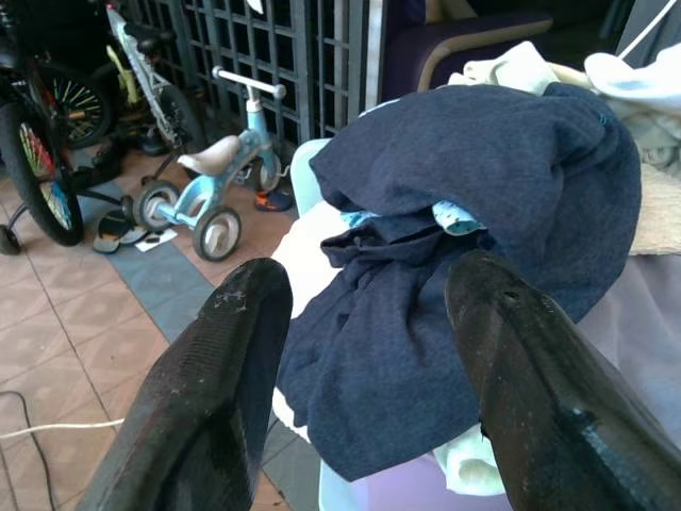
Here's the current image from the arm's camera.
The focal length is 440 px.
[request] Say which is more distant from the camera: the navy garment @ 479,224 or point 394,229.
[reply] Point 394,229.
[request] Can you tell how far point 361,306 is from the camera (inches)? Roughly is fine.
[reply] 10 inches.
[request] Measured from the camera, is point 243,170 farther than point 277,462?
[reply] Yes.
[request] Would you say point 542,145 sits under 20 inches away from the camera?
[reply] Yes.
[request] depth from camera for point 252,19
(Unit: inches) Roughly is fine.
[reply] 53 inches.
